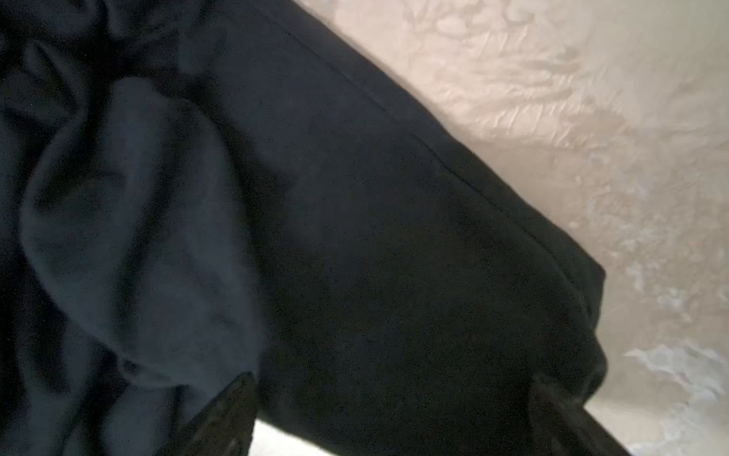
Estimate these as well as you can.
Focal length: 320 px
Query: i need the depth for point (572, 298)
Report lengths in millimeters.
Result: 101 mm.
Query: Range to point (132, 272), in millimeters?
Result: 126 mm.
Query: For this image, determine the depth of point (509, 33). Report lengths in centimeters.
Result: 12.6 cm.
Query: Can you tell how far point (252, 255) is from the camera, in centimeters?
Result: 12.4 cm.
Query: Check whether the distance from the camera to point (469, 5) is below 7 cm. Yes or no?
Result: No.
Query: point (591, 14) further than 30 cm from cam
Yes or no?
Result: No.
